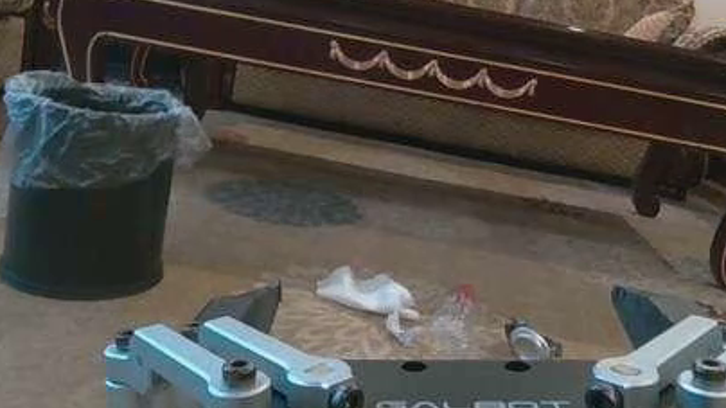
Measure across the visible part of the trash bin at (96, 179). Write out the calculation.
Physical span ≈ 32.6 cm
Edge pixels: (78, 297), (112, 86)
Span in the image = sqrt((112 - 78)^2 + (297 - 86)^2) = 214 px
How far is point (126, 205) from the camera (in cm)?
97.2
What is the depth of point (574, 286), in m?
1.426
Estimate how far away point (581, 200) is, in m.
2.340
